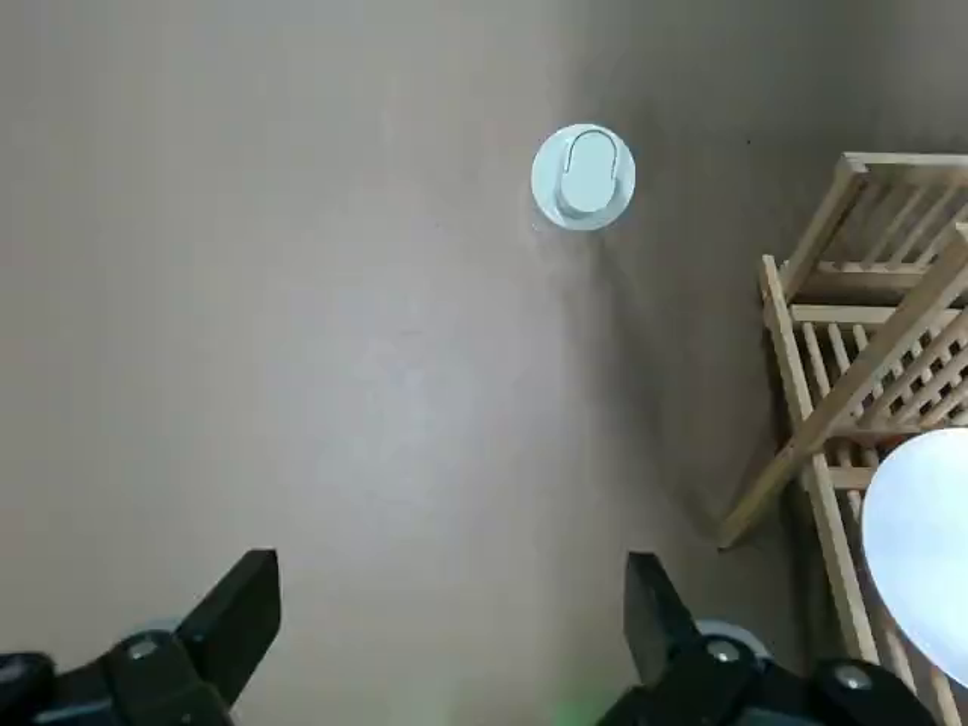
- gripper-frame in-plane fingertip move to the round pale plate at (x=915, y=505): right 31.6 centimeters, down 8.0 centimeters
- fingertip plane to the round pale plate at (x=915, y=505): 26.4 centimeters
